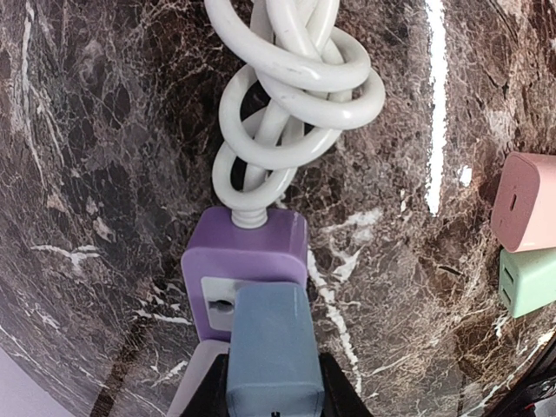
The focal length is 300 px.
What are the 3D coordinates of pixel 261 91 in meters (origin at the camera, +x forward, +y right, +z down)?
(0.105, -0.004, -0.044)

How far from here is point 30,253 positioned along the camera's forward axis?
0.549ft

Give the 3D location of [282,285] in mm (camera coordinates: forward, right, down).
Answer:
(100, 4, 26)

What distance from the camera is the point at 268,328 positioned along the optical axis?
8.3 centimetres

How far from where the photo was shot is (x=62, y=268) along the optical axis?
0.169 meters

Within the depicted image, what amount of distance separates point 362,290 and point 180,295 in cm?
10.3

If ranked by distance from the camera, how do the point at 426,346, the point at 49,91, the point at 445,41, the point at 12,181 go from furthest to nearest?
the point at 426,346
the point at 12,181
the point at 49,91
the point at 445,41

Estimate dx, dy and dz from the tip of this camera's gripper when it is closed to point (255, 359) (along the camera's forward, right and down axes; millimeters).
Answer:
(-19, -6, -14)

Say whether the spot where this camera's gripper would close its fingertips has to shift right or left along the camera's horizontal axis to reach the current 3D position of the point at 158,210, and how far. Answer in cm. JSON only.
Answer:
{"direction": "left", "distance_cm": 5.6}

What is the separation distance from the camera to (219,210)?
0.404ft

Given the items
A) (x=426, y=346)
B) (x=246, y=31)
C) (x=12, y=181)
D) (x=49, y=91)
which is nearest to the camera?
(x=246, y=31)

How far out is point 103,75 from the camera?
0.105 m

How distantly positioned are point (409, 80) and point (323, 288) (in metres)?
0.107

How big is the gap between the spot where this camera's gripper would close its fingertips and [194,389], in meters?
0.042

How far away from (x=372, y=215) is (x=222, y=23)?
0.098 meters

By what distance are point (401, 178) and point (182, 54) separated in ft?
0.331

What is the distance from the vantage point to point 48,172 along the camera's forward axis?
0.132 m

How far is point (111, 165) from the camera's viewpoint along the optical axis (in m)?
0.126

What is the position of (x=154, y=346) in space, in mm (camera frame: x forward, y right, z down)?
(199, -88, 104)

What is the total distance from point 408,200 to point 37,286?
0.267 m

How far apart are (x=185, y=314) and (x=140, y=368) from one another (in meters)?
0.113

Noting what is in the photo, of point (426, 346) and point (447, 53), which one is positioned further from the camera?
point (426, 346)

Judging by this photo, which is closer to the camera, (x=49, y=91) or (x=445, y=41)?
(x=445, y=41)

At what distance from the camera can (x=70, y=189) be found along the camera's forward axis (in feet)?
0.445

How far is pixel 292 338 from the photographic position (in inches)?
3.12

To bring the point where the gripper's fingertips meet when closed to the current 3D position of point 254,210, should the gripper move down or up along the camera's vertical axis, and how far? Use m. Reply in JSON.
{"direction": "up", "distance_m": 0.054}

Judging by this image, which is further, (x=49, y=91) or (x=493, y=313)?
(x=493, y=313)
